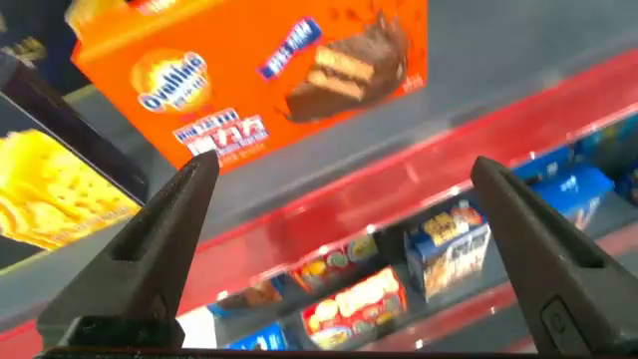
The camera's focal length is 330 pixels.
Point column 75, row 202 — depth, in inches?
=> 8.7 inches
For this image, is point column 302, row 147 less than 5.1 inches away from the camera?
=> No
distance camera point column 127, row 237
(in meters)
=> 0.082 meters
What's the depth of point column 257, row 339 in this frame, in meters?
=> 0.466 meters
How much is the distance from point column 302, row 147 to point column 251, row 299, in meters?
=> 0.391 meters
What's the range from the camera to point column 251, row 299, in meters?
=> 0.551 meters
